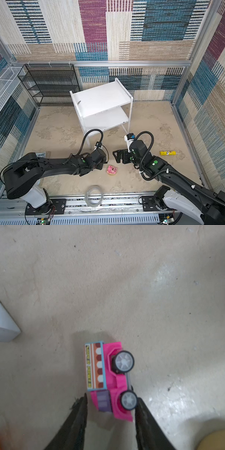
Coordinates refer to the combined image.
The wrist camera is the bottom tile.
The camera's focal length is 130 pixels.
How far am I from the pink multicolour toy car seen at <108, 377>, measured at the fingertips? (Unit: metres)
0.027 m
